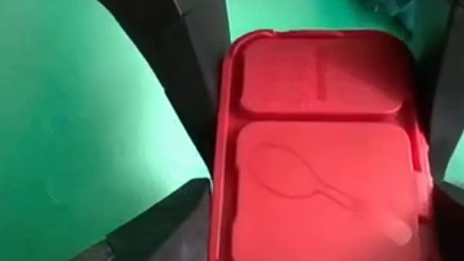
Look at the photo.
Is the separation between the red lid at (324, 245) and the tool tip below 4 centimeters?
Yep.

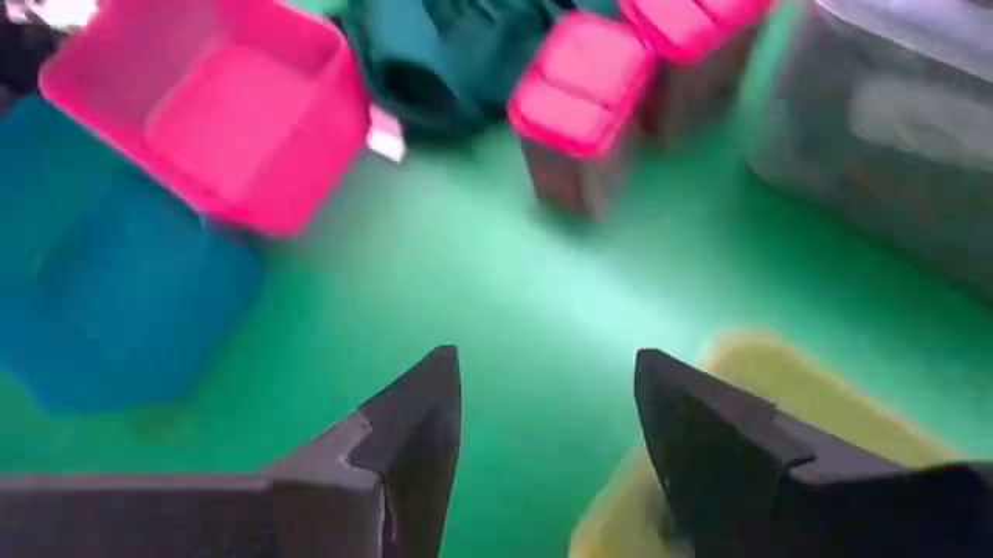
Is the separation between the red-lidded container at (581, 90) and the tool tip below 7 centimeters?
Nope.

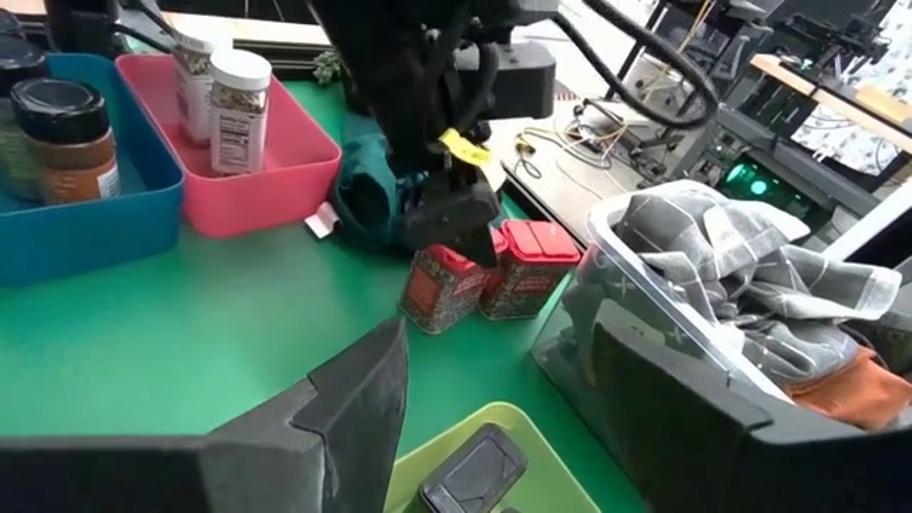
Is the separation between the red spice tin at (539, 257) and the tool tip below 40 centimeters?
Yep.

